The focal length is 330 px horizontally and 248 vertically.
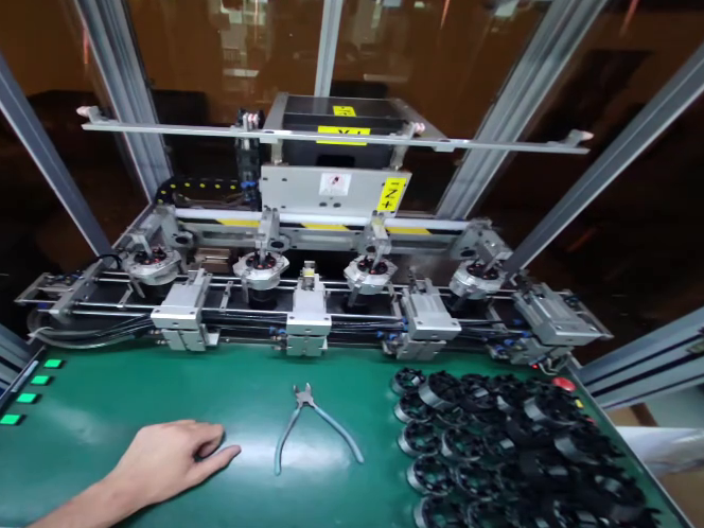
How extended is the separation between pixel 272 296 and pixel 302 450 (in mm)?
336

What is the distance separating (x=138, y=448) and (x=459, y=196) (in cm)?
125.2

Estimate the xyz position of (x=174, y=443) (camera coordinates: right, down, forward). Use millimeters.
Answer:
(-215, 292, 356)

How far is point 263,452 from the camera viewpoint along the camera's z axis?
0.414 m

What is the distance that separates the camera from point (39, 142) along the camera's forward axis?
1.794ft

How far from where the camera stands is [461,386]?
19.76 inches

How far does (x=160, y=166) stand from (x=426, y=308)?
1024mm

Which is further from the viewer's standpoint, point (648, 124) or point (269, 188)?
point (648, 124)

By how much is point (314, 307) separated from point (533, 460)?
36.0 cm

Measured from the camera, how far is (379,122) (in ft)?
1.780

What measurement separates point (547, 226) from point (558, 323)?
441 mm

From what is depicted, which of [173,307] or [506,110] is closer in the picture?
[173,307]

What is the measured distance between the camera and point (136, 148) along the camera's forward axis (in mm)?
927

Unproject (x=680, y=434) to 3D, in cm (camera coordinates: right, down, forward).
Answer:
(55.9, 39.9, 66.8)

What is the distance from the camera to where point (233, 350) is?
0.552m

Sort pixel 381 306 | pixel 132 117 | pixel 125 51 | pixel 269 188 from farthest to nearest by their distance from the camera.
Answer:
pixel 132 117
pixel 125 51
pixel 381 306
pixel 269 188

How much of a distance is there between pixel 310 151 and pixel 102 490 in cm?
67.1

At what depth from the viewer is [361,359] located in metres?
0.575

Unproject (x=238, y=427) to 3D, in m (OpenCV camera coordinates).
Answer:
(-0.162, 0.313, 0.437)

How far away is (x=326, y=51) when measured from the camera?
2.729ft

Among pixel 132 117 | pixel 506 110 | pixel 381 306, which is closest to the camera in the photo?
pixel 381 306

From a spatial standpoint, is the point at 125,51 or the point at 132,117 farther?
the point at 132,117

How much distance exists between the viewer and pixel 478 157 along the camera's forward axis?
3.744 feet
